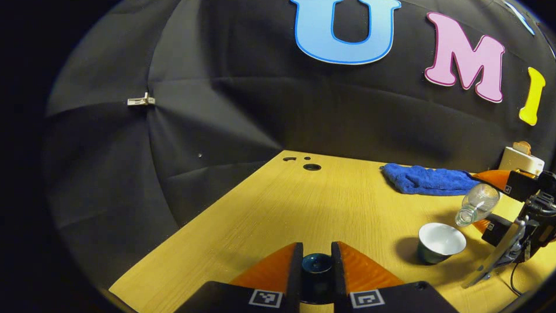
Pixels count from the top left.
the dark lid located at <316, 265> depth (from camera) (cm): 10.0
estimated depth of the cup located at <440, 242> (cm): 16.0
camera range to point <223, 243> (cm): 23.8
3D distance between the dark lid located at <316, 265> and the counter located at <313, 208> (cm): 25.3
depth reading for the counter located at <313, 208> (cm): 34.6
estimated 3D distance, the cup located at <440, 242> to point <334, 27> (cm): 62.1
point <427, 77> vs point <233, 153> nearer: point <427, 77>
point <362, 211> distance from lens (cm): 32.6
